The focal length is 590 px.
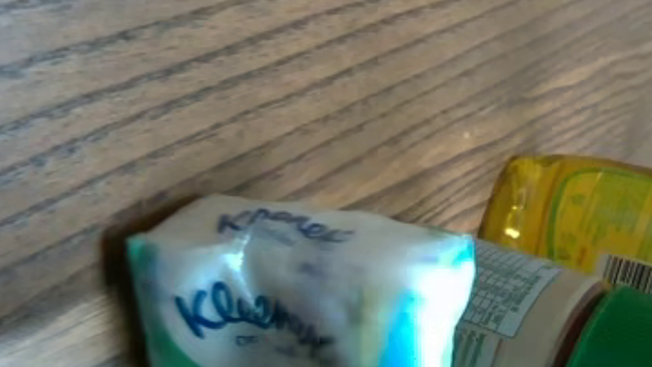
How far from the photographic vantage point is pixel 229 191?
0.396 ft

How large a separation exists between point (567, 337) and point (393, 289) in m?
0.056

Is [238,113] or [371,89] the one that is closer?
[238,113]

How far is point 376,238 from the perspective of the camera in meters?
0.091

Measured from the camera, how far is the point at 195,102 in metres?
0.110

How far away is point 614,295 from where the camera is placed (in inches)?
4.88

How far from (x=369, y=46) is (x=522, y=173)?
10.3 centimetres

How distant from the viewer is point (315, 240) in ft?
0.301

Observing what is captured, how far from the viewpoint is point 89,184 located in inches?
3.87

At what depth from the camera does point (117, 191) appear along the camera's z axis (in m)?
0.102

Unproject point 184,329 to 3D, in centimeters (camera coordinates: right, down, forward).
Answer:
(-2.3, 2.4, 9.7)

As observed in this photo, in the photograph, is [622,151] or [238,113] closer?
[238,113]

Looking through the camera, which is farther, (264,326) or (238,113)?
(238,113)

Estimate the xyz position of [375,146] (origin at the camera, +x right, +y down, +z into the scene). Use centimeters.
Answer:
(1.3, -0.9, 15.5)

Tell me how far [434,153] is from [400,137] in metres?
0.021

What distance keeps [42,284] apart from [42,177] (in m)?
0.017

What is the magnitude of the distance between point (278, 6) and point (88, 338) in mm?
71

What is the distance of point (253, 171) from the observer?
0.409ft

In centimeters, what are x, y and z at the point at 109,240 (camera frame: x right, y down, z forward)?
(-3.6, 1.0, 10.3)

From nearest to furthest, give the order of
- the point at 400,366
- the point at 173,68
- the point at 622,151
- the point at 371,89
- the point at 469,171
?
the point at 400,366 → the point at 173,68 → the point at 371,89 → the point at 469,171 → the point at 622,151

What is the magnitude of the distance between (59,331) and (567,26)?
218 millimetres

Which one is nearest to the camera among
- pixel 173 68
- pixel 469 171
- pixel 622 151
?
pixel 173 68

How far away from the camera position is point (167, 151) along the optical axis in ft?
0.354
